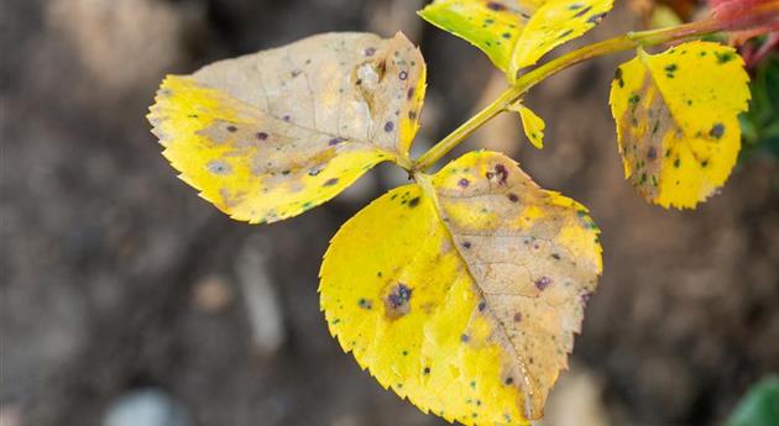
1. Grasp planning: width of the yellow leaflet with spots at x=292, y=122? Roughly is fine.
23 millimetres.
2. Need to know how long the yellow leaflet with spots at x=292, y=122 is before moving on. Roughly is fine.
39 millimetres.
